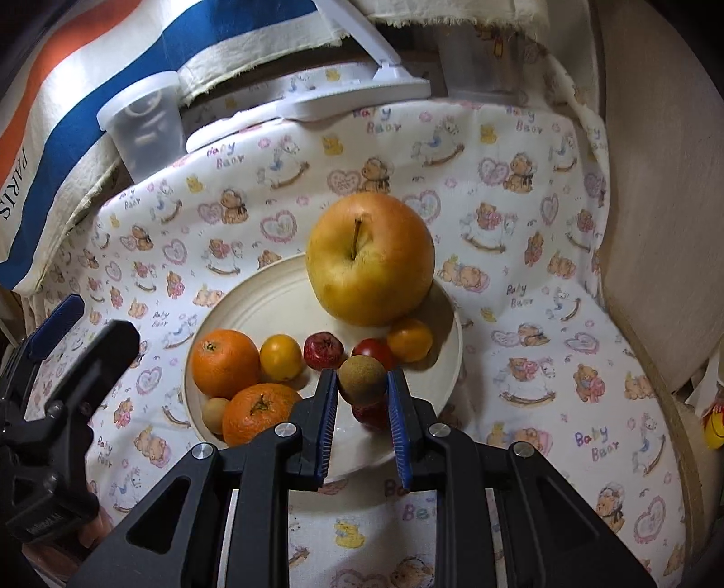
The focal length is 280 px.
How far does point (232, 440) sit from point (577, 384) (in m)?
0.228

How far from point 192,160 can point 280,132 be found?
0.296 ft

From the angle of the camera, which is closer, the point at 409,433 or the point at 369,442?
the point at 409,433

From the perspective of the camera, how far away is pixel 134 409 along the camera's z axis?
0.580 ft

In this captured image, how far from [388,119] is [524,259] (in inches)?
6.78

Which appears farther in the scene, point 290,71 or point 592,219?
point 290,71

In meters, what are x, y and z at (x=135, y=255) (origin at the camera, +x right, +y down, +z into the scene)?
(-0.280, -0.062, 0.256)

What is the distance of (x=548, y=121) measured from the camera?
17.1 cm

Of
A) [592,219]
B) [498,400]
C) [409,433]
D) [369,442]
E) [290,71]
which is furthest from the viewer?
[290,71]

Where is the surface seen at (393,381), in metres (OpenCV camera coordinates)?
(0.013, 0.031, 0.109)

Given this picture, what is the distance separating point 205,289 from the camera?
10.98 inches

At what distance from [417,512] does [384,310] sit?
0.384ft

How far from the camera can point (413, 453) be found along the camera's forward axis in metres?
0.069

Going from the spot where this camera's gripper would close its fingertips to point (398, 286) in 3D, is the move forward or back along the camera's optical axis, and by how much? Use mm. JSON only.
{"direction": "forward", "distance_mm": 24}

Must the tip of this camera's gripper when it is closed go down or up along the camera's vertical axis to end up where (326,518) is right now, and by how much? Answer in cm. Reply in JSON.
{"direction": "down", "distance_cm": 7.9}

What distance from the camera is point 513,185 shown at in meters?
0.204

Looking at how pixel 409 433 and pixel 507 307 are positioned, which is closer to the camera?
pixel 409 433

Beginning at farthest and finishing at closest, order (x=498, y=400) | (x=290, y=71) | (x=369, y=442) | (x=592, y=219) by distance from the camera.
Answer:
(x=290, y=71) > (x=592, y=219) > (x=498, y=400) > (x=369, y=442)

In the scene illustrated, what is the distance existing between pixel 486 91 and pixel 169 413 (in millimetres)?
388

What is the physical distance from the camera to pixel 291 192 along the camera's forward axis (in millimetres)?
226

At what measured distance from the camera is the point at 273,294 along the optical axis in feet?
0.801

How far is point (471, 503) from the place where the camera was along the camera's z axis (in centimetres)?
4.7

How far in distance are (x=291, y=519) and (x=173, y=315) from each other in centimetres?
25.2

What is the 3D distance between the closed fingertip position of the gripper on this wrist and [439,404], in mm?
41

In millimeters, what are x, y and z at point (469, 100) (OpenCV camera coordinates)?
(95, -181, 183)

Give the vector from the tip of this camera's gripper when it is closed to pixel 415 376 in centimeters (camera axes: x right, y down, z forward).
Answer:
(3.3, 0.9, 4.1)

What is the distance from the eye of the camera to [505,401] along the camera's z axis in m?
0.160
